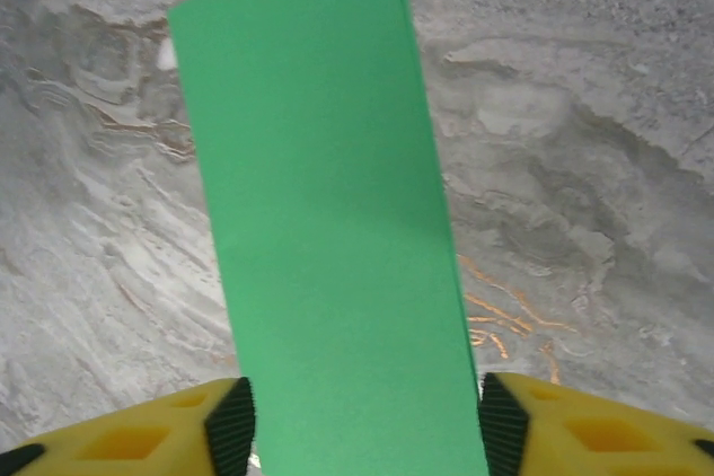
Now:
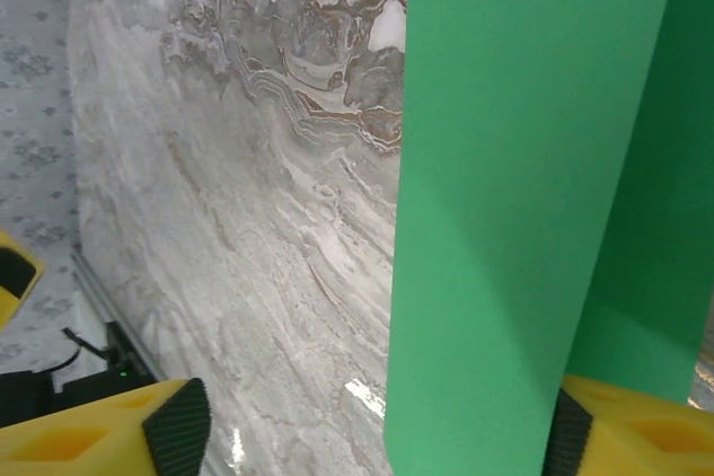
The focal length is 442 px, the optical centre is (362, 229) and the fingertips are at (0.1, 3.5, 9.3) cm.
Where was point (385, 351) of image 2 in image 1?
[196, 345]
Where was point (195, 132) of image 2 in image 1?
out of view
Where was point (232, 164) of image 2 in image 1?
[14, 179]
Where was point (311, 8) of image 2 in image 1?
[97, 24]
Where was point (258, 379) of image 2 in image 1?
[62, 410]
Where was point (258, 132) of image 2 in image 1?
[45, 145]
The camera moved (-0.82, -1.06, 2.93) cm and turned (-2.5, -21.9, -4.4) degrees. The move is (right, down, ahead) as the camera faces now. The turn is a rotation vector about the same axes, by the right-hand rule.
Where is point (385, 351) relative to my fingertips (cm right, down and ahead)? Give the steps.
Match in image 1: (196, 345)
Lens distortion: small
Corrected for the turn = (196, 345) rotated by (2.5, 21.9, 4.4) degrees = (366, 312)
Parallax in y = 312 − 351 = -39 px
Pixels from centre = 312 − 229 = 83 px
Depth = (focal length × move down − pixels from centre × move ahead) ÷ parallax = (442 × (-1.06) − 83 × 2.93) ÷ (-39) = (-468.52 − 243.19) ÷ (-39) = -711.71 ÷ (-39) = 18.2 cm
Right of the camera = (x − centre x) × depth ÷ focal length = (385 − 362) × 18.2 ÷ 442 = 0.9 cm
Down from the camera = (y − centre y) × depth ÷ focal length = (351 − 229) × 18.2 ÷ 442 = 5.0 cm
Offset = (right, down, depth) − fingertips = (0.9, 5.0, 18.2) − (0.1, 3.5, 9.3) = (0.8, 1.5, 8.9) cm
Between the fingers? no
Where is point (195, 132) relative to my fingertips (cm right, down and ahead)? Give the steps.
Match in image 1: out of view, so can't triangulate
Depth ≈ 28.5 cm
Right of the camera = (x − centre x) × depth ÷ focal length = (195 − 362) × 28.5 ÷ 442 = -10.8 cm
Down from the camera = (y − centre y) × depth ÷ focal length = (132 − 229) × 28.5 ÷ 442 = -6.3 cm
Offset = (right, down, depth) − fingertips = (-10.8, -6.3, 28.5) − (0.1, 3.5, 9.3) = (-10.9, -9.8, 19.2) cm
Between the fingers? no
